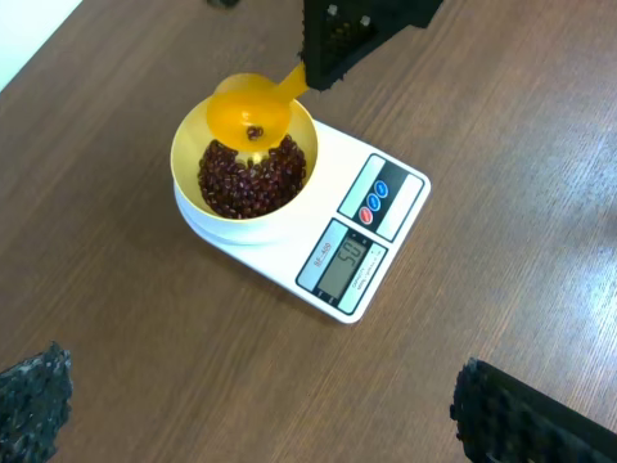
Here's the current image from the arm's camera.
Please estimate how far the point at (428, 417) lies from the point at (534, 399). In cm, please. No need to be exact. 29
Find which of the point at (428, 417) and the point at (462, 62) lies farther from the camera. point at (462, 62)
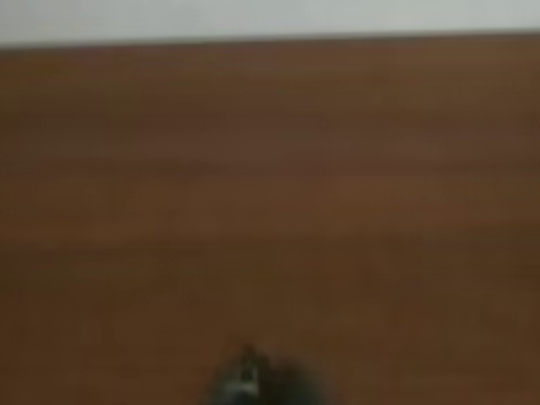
Please estimate how far the point at (508, 102) lies from the point at (143, 123). In cm, please. No need to be exact. 22
Find which of the point at (212, 291) and the point at (143, 123) lies farther from the camera. point at (143, 123)
